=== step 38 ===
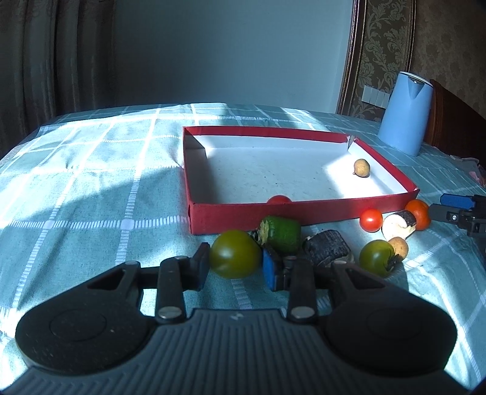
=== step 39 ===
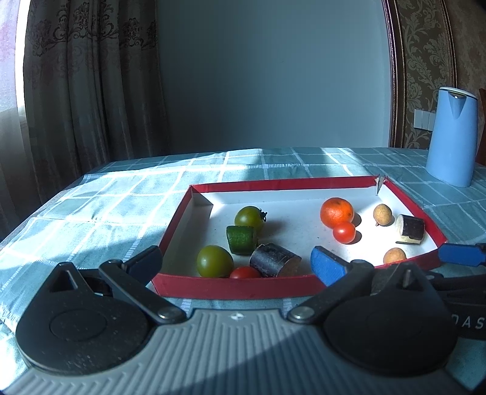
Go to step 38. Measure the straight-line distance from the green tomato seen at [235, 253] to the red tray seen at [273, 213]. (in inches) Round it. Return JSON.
{"answer_in": 3}
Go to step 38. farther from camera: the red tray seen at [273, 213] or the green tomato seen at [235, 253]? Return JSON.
{"answer": "red tray"}
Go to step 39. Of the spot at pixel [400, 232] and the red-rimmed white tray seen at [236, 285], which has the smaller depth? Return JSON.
{"answer": "red-rimmed white tray seen at [236, 285]"}
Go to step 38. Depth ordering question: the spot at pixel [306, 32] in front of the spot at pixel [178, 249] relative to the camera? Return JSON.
{"answer": false}
